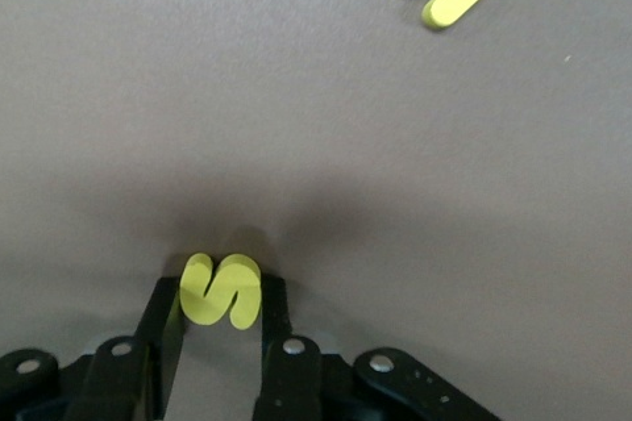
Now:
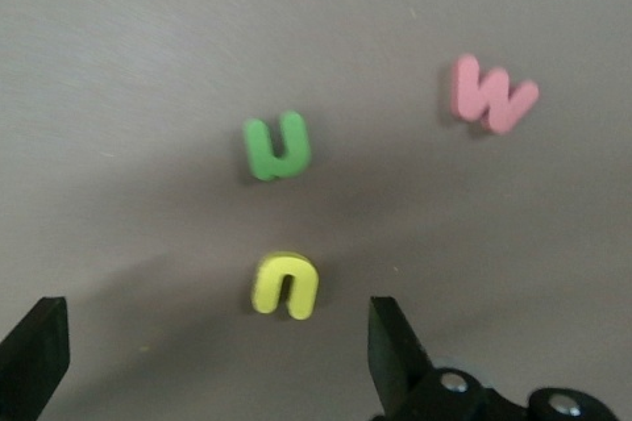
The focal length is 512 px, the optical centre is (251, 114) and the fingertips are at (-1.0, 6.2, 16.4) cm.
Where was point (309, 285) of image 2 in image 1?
out of view
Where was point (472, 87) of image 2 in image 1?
out of view
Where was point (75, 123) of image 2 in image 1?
out of view
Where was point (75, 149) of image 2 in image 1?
out of view
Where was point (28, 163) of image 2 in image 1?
out of view
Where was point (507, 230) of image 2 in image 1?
out of view
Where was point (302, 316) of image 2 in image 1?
[444, 19]
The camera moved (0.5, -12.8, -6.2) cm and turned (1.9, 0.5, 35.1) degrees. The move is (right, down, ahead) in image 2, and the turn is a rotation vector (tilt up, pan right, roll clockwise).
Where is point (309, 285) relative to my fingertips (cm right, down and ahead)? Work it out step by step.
Match in image 1: out of view, so can't triangulate
Depth by eye ≈ 20.2 cm
Right of the camera = (x − centre x) × depth / focal length = (309 − 251) × 20.2 / 512 = 2.3 cm
Down from the camera = (y − centre y) × depth / focal length = (285 − 114) × 20.2 / 512 = 6.7 cm
From the fingertips = (right, down, depth) − fingertips = (2.3, 6.7, 20.2) − (-1.0, 6.2, 16.4) = (3.3, 0.5, 3.8) cm
If I closed now, would that point be between the fingertips? no
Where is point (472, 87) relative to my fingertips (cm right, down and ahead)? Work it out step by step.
Match in image 1: out of view, so can't triangulate
Depth by eye ≈ 20.4 cm
Right of the camera = (x − centre x) × depth / focal length = (472 − 251) × 20.4 / 512 = 8.8 cm
Down from the camera = (y − centre y) × depth / focal length = (87 − 114) × 20.4 / 512 = -1.1 cm
From the fingertips = (right, down, depth) − fingertips = (8.8, -1.1, 20.4) − (-1.0, 6.2, 16.4) = (9.8, -7.3, 4.0) cm
If I closed now, would that point be between the fingertips? no
